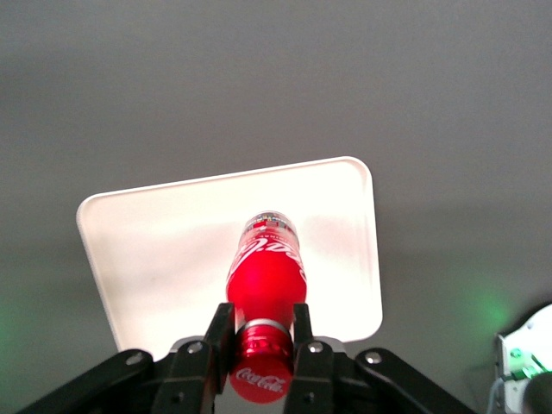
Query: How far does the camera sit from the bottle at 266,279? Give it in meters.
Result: Roughly 0.190 meters.
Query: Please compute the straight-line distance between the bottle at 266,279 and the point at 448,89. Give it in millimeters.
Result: 356 millimeters or so.
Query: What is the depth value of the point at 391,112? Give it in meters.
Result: Around 0.410 meters.
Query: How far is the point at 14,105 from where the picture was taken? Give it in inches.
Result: 15.1 inches, roughly.
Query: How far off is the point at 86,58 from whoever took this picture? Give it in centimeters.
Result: It's roughly 37.3 centimeters from the lens.
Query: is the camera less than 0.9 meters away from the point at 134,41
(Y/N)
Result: Y.
